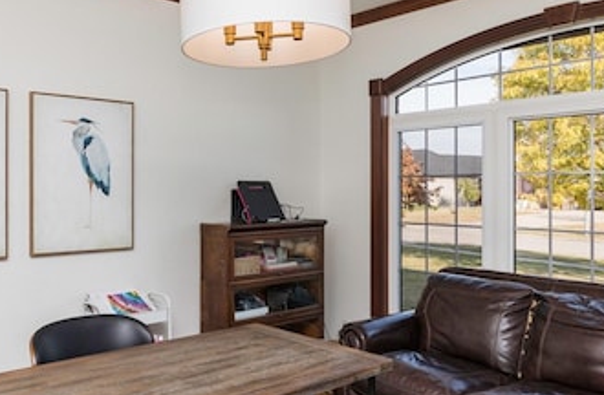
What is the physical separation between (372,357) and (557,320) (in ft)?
4.42

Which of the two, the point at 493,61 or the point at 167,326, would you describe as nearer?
the point at 167,326

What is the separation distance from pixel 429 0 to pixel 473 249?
1.66m

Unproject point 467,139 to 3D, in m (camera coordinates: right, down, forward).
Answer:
(1.05, -0.36, 4.25)

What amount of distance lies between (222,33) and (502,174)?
2.50 metres

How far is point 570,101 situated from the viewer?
3781 mm

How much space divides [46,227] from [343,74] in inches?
101

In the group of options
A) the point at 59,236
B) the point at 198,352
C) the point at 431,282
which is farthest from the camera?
the point at 431,282

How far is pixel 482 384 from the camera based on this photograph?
3083 millimetres

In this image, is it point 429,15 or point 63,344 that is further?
point 429,15

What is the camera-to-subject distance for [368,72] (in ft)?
15.3

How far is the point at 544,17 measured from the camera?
384cm

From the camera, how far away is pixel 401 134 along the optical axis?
4581 millimetres

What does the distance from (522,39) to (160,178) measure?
2.36m

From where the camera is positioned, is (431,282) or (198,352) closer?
(198,352)

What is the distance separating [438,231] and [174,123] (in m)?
1.94

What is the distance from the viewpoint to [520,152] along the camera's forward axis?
401 centimetres

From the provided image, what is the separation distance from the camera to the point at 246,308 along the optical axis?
396 cm

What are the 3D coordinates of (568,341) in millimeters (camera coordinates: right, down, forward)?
(1268, 708, 3142)

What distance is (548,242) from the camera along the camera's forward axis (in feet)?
12.8

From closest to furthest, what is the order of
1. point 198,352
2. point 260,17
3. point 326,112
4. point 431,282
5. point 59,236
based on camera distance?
point 260,17 < point 198,352 < point 59,236 < point 431,282 < point 326,112

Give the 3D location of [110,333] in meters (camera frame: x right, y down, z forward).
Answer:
(-0.86, 0.61, 2.60)

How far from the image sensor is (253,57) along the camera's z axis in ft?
7.28
